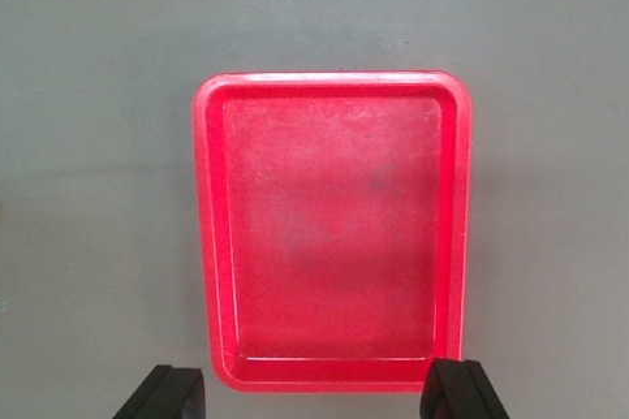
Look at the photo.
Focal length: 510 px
Any idea how wide the red tray near (334, 175) is (cm)?
Answer:
26.4cm
Give the depth of the red tray near (334, 175) relative to the camera. [cm]
Answer:
51.8cm
